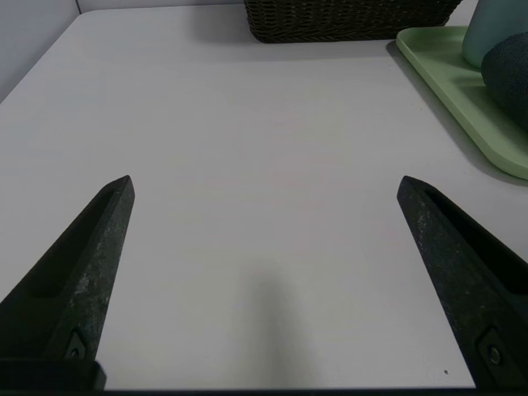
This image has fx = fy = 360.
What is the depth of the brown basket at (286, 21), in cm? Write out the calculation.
Actual size ≈ 23.0 cm
Edges: (248, 21), (446, 21)
Apparent size = 446 - 248 = 198 px
Distance = focal length · actual size / apparent size = 360 · 23.0 / 198 = 41.8 cm
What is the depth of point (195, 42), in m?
0.446
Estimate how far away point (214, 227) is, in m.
0.234
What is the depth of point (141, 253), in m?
0.221
